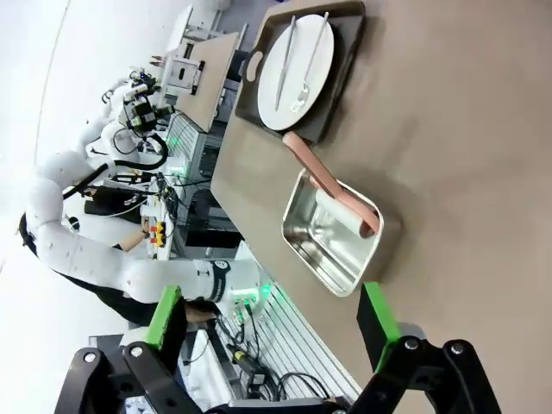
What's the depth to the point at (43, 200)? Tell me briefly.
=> The point at (43, 200) lies at roughly 23.6 inches from the camera.
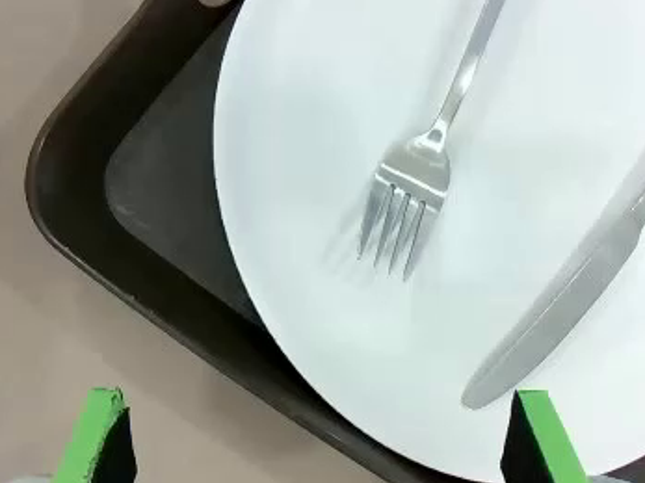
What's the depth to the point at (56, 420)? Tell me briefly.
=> The point at (56, 420) lies at roughly 9.0 inches from the camera.
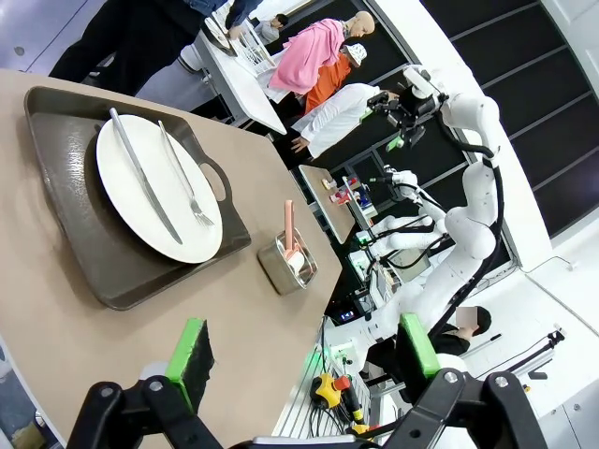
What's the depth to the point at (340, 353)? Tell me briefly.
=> The point at (340, 353) lies at roughly 44.5 inches from the camera.
